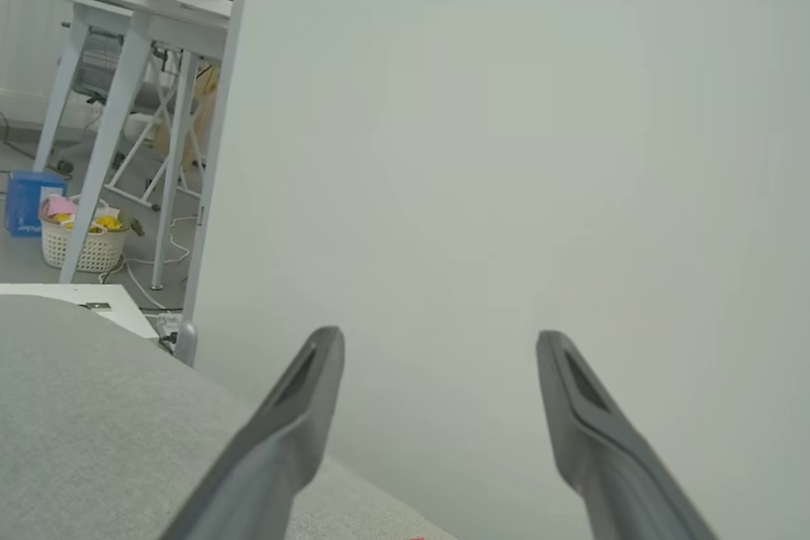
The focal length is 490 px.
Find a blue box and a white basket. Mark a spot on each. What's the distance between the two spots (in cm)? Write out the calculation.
Blue box: at (33, 187), depth ≈ 152.7 cm
White basket: at (103, 243), depth ≈ 142.7 cm
Gap across the image ≈ 36.0 cm
Depth gap = 152.7 − 142.7 = 10.0 cm
Straight-line distance = √(gap across the image² + depth gap²) = √(36.0² + 10.0²) = 37.4 cm
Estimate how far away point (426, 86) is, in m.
0.575
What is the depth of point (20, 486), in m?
0.321
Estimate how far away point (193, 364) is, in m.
0.880
